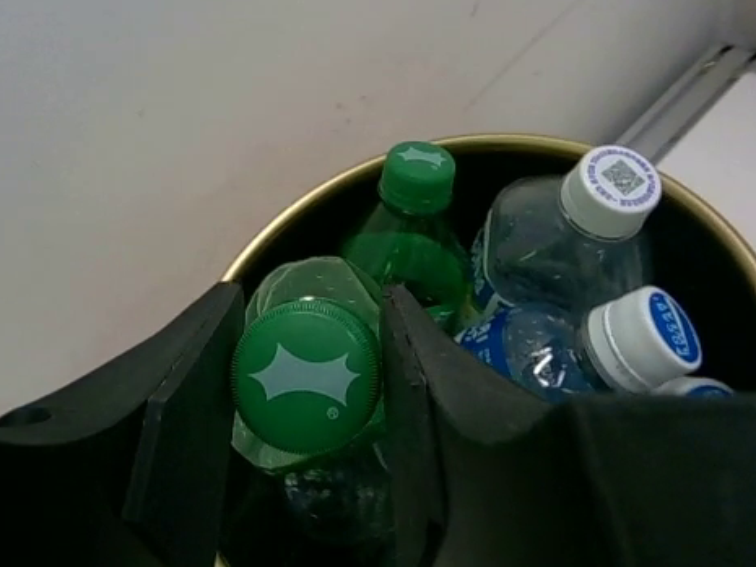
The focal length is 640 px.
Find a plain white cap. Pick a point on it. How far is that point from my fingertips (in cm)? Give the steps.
Where the fingertips would meet: pixel (307, 299), depth ~ 14.9 cm
Plain white cap: pixel (610, 194), depth ~ 21.5 cm
Forward = object depth - fingertip depth = 21.5 - 14.9 = 6.6 cm
Right of the fingertips ~ 9.9 cm
Down from the fingertips ~ -2.7 cm
Straight-line distance = sqrt(forward**2 + right**2 + down**2) = sqrt(6.6**2 + 9.9**2 + (-2.7)**2) = 12.2 cm
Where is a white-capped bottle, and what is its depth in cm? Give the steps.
Location: (560, 242)
Edges: (565, 175), (569, 310)
Span in the image = sqrt((569 - 565)**2 + (310 - 175)**2) = 135 px
Real span ~ 5.0 cm
Distance from the camera = focal length * real span / span in the image = 640 * 5.0 / 135 = 23.7 cm
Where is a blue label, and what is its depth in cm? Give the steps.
Location: (675, 328)
Edges: (653, 293), (695, 363)
Span in the image = sqrt((695 - 653)**2 + (363 - 293)**2) = 82 px
Real span ~ 2.4 cm
Distance from the camera = focal length * real span / span in the image = 640 * 2.4 / 82 = 18.7 cm
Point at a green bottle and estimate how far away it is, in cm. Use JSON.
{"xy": [407, 244], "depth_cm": 27.6}
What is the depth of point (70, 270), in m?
0.35
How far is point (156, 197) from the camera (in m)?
0.37
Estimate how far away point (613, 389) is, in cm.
19.8
